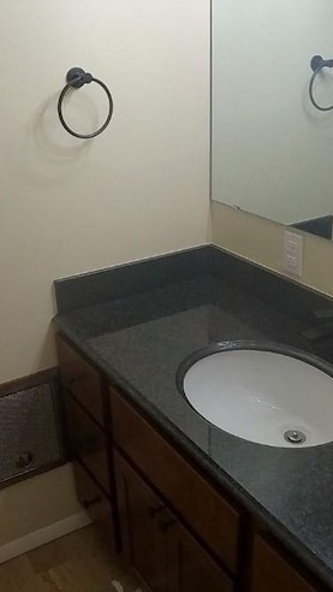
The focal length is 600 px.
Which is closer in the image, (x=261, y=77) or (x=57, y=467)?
(x=261, y=77)

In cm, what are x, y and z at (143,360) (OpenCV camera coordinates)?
(-5, 16, 144)

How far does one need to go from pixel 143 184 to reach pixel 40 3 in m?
0.52

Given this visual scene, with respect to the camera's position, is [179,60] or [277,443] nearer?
[277,443]

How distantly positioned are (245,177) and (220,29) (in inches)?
15.7

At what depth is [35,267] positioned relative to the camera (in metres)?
1.62

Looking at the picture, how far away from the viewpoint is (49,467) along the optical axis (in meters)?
1.88

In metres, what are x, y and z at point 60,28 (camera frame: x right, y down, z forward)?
(-0.25, -0.63, 1.45)

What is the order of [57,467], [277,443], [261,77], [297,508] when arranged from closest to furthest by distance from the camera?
[297,508] < [277,443] < [261,77] < [57,467]

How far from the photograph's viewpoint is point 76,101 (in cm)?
152

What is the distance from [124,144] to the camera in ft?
5.36

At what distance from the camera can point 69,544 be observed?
1996 millimetres

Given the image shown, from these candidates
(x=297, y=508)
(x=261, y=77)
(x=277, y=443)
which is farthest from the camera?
(x=261, y=77)

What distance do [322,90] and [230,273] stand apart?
60cm

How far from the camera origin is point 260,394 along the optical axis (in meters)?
1.47

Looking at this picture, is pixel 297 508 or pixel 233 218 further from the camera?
pixel 233 218

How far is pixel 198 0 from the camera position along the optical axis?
1.63m

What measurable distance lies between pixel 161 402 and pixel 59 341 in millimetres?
533

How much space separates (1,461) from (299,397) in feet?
2.98

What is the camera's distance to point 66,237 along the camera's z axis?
1639 millimetres

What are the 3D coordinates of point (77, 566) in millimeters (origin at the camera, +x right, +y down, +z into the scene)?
(-287, 871, 1915)

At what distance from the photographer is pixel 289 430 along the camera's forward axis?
1.38 meters

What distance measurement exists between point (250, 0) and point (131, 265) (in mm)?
757
